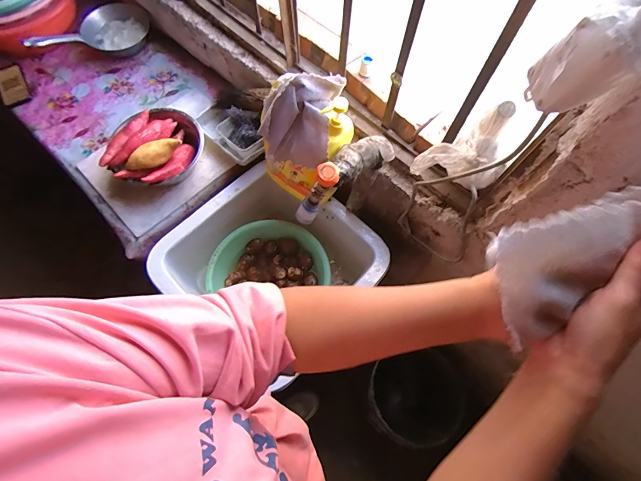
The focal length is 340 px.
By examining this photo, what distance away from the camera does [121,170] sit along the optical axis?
31.91 inches

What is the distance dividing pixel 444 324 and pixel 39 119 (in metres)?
1.226

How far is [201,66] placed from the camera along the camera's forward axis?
1.060 m

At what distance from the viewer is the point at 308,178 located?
78.0cm

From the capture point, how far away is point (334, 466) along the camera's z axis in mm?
1404

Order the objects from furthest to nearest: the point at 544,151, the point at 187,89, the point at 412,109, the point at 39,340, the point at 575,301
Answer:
the point at 187,89 > the point at 412,109 > the point at 544,151 > the point at 575,301 > the point at 39,340

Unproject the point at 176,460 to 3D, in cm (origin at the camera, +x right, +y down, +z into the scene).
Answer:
(-9.0, 13.8, 21.6)

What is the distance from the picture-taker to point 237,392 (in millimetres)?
286

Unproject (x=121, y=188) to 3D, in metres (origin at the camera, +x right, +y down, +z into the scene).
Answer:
(-0.498, -0.131, 0.863)

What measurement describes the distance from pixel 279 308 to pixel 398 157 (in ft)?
1.808

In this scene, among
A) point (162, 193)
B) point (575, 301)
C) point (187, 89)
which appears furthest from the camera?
point (187, 89)

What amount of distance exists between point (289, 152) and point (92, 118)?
693mm

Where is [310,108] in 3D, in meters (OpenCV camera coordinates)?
(-0.018, -0.247, 0.646)

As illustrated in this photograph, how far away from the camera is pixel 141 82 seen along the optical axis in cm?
103.8

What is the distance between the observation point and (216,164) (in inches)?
36.15

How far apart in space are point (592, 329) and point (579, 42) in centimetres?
25.1

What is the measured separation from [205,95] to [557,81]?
930mm

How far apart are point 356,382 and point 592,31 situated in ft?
4.653

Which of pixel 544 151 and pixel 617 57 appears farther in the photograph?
pixel 544 151

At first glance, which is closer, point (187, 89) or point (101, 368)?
point (101, 368)

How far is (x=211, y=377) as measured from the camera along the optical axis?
0.897 ft

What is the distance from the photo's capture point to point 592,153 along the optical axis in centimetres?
39.7

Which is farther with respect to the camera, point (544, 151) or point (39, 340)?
point (544, 151)
